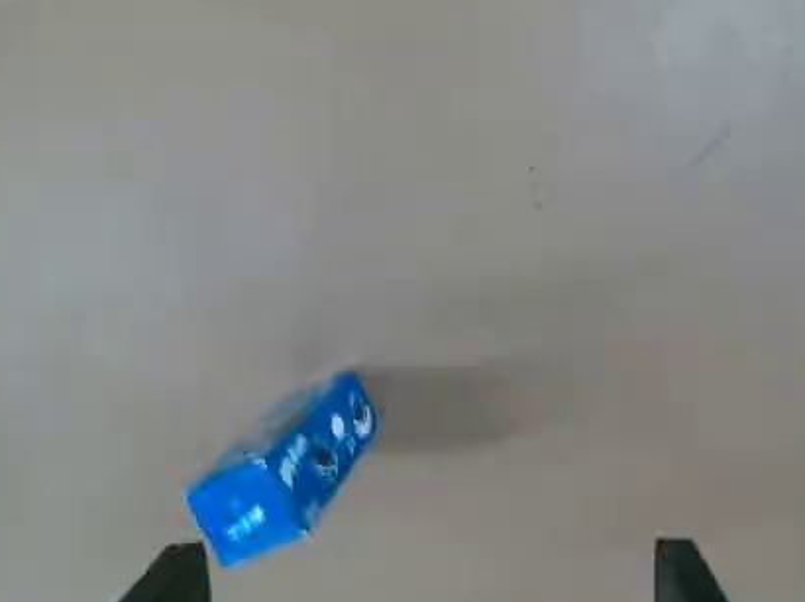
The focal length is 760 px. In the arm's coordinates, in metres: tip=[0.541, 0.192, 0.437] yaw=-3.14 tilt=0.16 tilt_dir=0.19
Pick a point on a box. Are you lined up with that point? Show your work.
Box: pixel (268, 491)
Going straight down, the gripper lands at: (561, 269)
Offset right in the image: about -0.155 m
Offset up in the image: about -0.105 m
Image right, in the arm's axes = (cos(yaw), sin(yaw)) = (cos(-3.14), sin(-3.14)) = (-1.000, -0.002)
Image up, in the arm's axes = (-sin(yaw), cos(yaw)) = (0.002, -1.000)
Move = offset right * image right + offset up * image up = -0.155 * (-1.000, -0.002) + (-0.105) * (0.002, -1.000) = (0.155, 0.105) m
Target = tip + move = (0.541, 0.192) + (0.155, 0.105) = (0.696, 0.297) m
Length of the move = sqrt(0.155^2 + 0.105^2) = 0.187 m
Lined up (within 0.02 m)? 0.187 >= 0.02, so no
